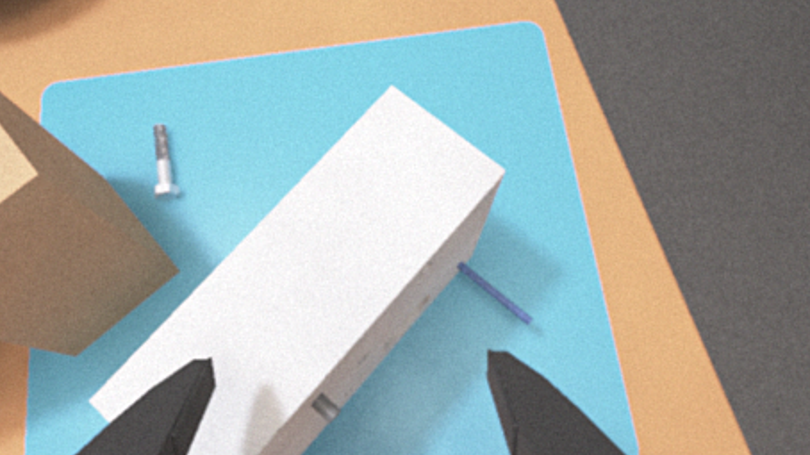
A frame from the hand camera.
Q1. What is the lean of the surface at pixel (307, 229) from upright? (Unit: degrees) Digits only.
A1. 90

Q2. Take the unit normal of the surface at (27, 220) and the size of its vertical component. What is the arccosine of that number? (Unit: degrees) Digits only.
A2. 90

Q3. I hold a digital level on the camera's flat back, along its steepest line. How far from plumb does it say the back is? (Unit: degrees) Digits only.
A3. 72

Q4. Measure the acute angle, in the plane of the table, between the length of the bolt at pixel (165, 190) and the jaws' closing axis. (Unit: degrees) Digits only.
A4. 80

